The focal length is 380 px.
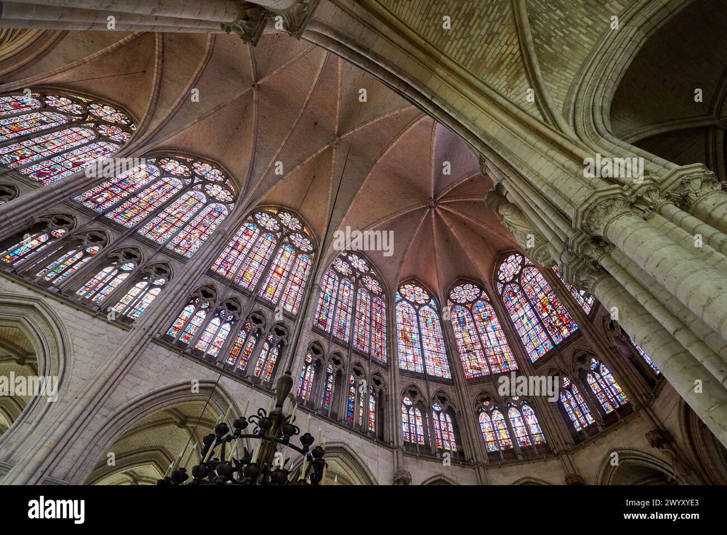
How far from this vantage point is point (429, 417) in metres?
13.8

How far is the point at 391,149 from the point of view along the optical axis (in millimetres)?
17469

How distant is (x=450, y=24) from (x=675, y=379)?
8.07m

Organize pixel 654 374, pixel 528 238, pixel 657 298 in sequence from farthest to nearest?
1. pixel 654 374
2. pixel 528 238
3. pixel 657 298

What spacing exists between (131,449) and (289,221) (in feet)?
33.7

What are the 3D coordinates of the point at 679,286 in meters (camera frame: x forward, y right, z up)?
(3.58, 2.94, -0.17)

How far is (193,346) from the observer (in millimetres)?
10273

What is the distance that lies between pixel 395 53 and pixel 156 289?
8773 mm

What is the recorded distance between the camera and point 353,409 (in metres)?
12.5

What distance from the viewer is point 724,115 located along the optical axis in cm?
867

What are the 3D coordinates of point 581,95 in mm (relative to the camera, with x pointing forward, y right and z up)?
(7242, 4102, 3228)

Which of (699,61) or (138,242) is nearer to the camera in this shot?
(699,61)

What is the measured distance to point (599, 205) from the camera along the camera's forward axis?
4820mm

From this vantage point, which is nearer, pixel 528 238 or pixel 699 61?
pixel 528 238

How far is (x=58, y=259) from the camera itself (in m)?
9.74

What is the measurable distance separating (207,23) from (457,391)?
13.7 meters

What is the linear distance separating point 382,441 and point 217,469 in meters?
9.08

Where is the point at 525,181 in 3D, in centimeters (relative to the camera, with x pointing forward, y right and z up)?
(641, 270, 143)

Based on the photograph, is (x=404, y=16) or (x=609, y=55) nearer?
(x=609, y=55)

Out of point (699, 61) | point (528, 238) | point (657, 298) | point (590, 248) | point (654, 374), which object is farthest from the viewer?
point (654, 374)

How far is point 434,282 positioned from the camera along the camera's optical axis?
19750mm

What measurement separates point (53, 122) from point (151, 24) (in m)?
9.83

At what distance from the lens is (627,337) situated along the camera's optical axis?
38.2 feet
